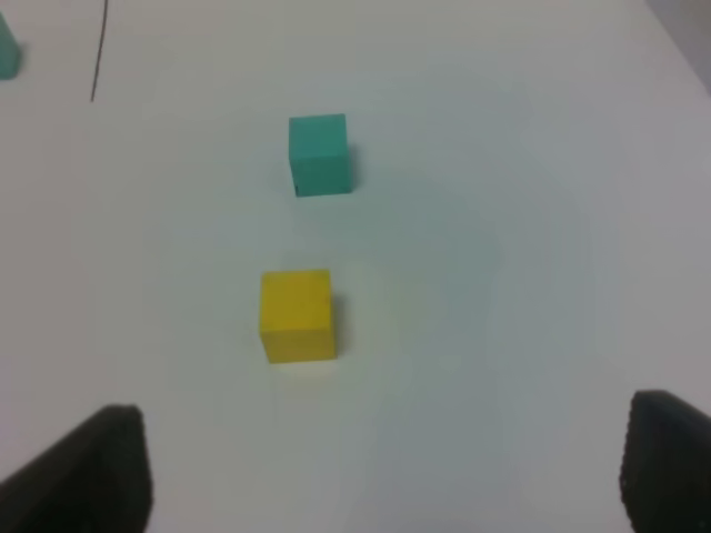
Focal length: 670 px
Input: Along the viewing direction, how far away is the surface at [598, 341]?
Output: 15.5 inches
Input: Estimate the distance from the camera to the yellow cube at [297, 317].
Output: 14.3 inches
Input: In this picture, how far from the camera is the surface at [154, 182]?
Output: 19.0 inches
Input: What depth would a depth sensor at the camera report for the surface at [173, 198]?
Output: 18.6 inches
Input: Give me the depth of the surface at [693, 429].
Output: 3.9 inches
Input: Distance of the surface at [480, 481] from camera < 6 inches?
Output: no
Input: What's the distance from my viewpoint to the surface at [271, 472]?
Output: 13.9 inches
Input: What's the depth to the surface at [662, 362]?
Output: 15.2 inches
